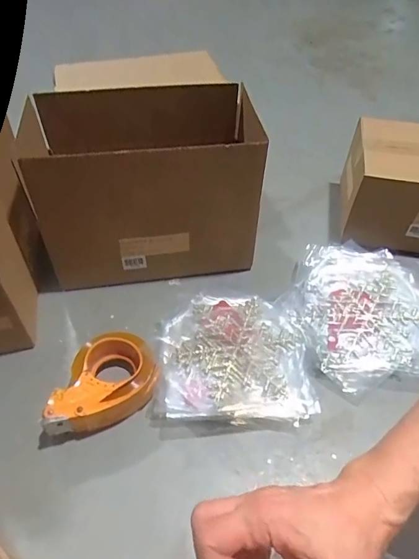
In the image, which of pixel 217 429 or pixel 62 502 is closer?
pixel 62 502

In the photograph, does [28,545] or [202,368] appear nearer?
[28,545]

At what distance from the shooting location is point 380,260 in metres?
0.753

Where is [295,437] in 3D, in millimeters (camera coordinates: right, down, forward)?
(119, 219, 581)

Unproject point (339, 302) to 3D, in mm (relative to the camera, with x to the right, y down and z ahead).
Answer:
(214, 37, 694)

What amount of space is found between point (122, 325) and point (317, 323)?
322mm

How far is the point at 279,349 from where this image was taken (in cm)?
62.6

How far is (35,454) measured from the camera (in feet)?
1.820

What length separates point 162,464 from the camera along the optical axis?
21.68 inches

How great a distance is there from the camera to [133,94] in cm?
71.2

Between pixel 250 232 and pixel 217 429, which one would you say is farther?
pixel 250 232

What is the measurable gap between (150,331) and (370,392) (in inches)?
14.03

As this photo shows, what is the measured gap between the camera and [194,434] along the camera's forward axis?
580mm

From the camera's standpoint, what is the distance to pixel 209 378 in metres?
0.591

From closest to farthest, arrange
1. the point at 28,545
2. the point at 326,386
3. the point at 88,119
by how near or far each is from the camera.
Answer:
the point at 28,545
the point at 326,386
the point at 88,119

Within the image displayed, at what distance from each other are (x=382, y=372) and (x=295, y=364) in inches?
5.18

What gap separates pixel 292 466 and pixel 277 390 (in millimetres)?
98

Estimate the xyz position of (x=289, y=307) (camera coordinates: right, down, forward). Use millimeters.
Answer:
(133, 47, 702)

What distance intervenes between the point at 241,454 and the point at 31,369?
1.109ft

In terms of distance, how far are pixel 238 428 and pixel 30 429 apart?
28.7 centimetres

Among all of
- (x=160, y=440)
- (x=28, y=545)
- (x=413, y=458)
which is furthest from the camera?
(x=160, y=440)

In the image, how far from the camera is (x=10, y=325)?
613 mm

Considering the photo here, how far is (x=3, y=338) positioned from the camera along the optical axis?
2.064ft
